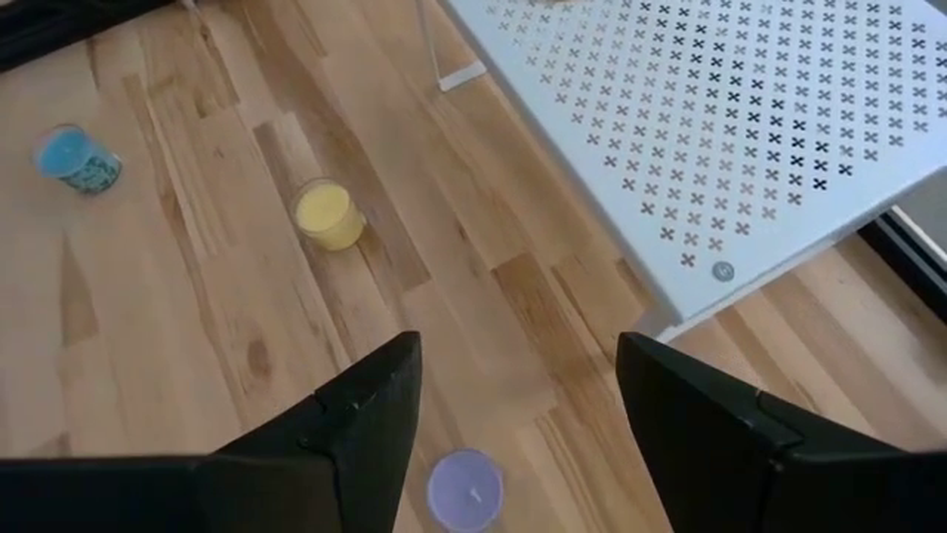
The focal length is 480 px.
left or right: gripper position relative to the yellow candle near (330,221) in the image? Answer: right
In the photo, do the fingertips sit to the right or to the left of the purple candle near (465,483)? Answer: right
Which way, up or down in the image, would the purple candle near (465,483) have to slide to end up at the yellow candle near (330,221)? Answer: up
